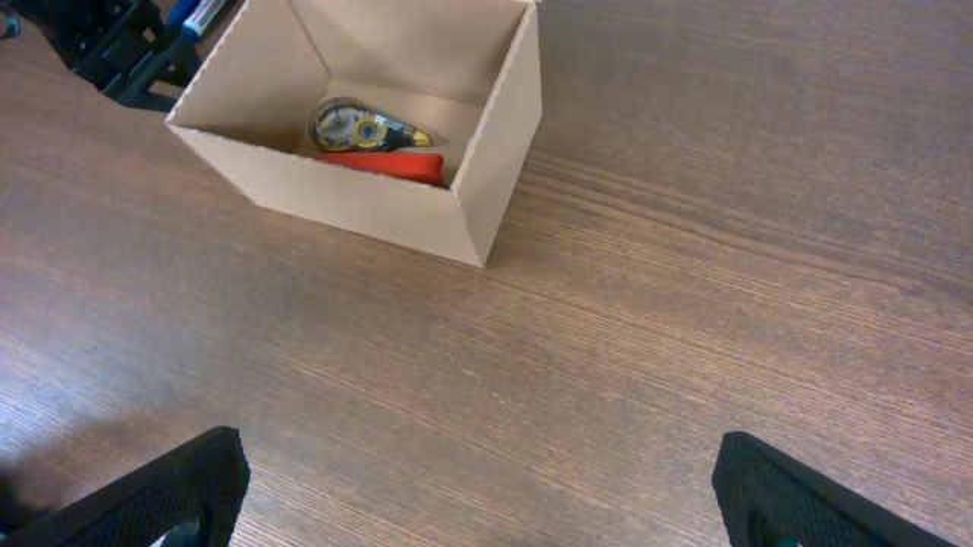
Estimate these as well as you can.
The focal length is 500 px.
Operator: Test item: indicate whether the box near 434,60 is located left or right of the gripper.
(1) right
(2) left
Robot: (2) left
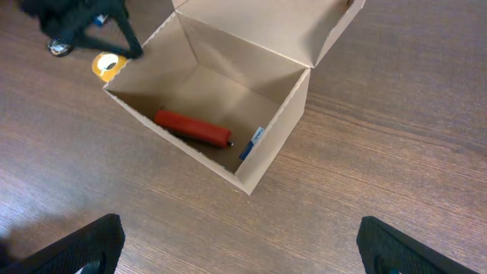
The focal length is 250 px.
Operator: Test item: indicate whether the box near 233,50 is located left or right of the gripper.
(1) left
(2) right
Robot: (1) left
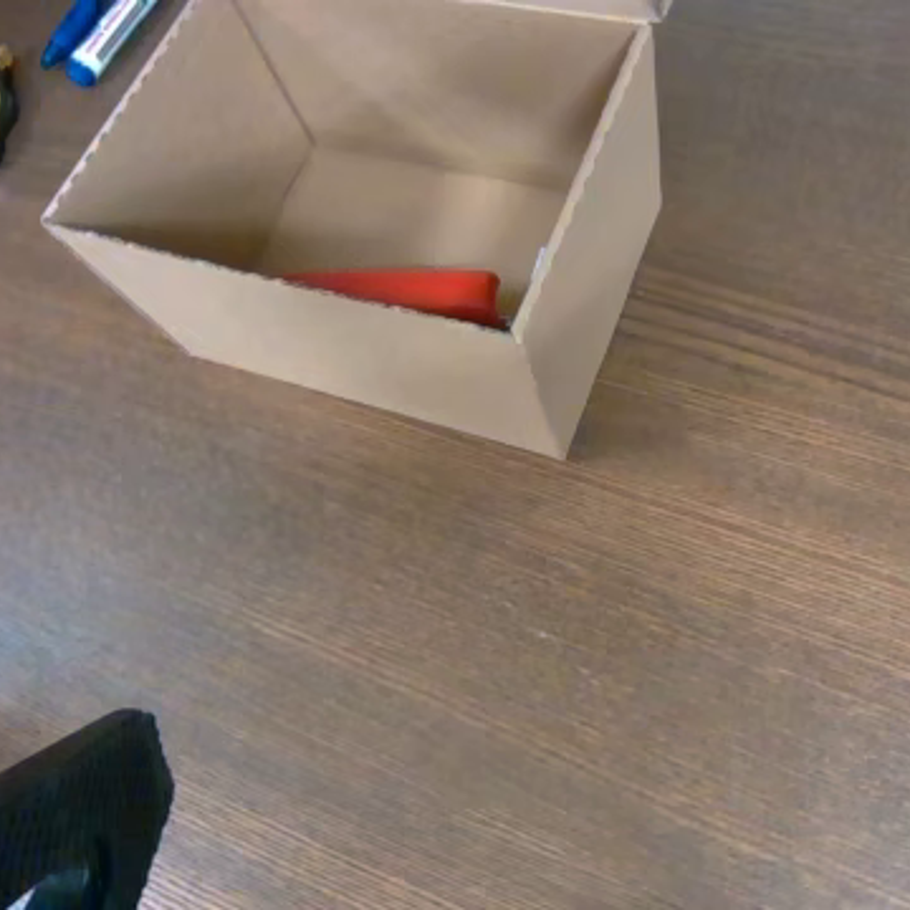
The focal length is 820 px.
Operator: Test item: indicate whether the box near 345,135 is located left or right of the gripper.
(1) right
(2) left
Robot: (2) left
